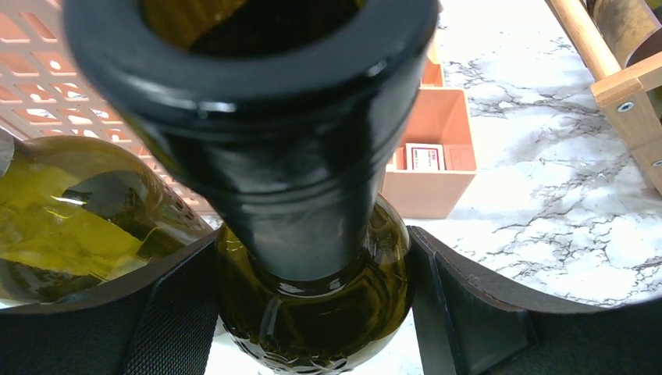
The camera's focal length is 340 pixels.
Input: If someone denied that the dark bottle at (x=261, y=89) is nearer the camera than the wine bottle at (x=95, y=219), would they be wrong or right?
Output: Wrong.
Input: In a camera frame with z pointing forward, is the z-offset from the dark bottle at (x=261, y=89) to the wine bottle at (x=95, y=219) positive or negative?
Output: Positive.
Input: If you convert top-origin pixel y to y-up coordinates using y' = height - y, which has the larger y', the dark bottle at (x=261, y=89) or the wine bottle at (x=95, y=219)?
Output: The dark bottle.
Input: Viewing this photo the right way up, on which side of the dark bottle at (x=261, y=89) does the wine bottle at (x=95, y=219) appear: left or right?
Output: Left.
